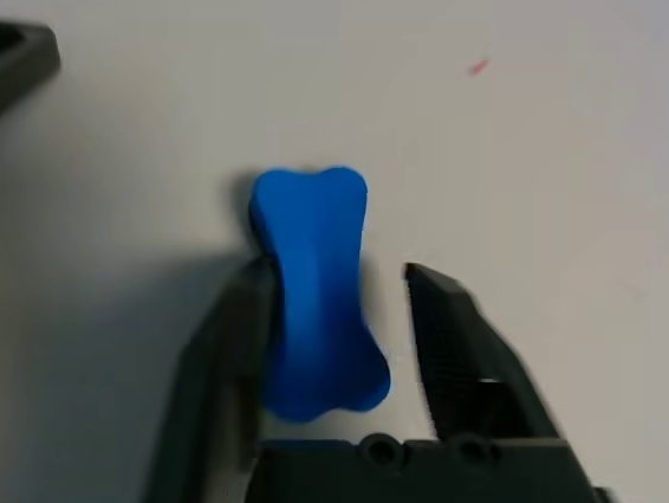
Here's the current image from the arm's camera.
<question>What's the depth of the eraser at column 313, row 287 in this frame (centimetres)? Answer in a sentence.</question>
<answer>The eraser at column 313, row 287 is at a depth of 11.4 centimeters.</answer>
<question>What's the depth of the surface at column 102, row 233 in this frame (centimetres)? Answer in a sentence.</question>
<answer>The surface at column 102, row 233 is at a depth of 13.0 centimeters.</answer>
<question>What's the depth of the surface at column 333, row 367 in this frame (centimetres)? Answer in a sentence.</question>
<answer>The surface at column 333, row 367 is at a depth of 11.2 centimeters.</answer>
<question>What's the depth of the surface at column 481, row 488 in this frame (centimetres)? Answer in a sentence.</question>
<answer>The surface at column 481, row 488 is at a depth of 6.2 centimeters.</answer>
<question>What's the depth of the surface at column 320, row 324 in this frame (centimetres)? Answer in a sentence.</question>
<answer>The surface at column 320, row 324 is at a depth of 11.2 centimeters.</answer>
